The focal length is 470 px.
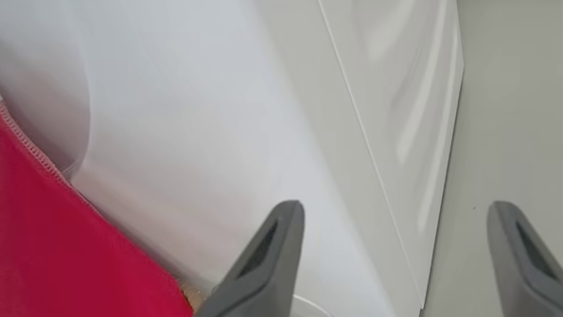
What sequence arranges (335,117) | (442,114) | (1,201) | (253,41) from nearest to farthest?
(253,41)
(335,117)
(1,201)
(442,114)

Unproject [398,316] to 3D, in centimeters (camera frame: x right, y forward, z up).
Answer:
(8.7, 34.3, -12.0)

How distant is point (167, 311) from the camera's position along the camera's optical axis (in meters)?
0.37

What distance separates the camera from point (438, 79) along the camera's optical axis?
1.536 feet

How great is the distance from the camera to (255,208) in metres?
0.28

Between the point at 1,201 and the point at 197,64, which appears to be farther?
the point at 1,201

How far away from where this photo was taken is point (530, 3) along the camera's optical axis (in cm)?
69.8

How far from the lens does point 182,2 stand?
0.18 m

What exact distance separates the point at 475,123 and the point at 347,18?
37.6 cm

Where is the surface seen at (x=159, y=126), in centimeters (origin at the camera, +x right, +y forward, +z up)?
(-6.0, 25.1, 1.6)

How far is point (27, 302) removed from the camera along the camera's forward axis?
1.018ft

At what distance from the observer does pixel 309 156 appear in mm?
228

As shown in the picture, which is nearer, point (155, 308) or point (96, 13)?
point (96, 13)

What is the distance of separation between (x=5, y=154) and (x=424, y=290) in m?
0.33

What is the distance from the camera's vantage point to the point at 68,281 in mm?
328

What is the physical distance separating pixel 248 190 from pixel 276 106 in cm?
7.4

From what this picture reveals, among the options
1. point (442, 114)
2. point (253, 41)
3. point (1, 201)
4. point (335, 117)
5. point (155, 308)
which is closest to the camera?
point (253, 41)

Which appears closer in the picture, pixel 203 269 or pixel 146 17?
pixel 146 17

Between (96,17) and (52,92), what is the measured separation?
10.2 centimetres

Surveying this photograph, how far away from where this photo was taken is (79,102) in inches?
11.36

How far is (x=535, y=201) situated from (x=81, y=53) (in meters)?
0.43

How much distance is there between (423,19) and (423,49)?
0.093 ft

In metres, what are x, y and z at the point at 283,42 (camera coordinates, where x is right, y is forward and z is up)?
(0.001, 0.197, 0.049)
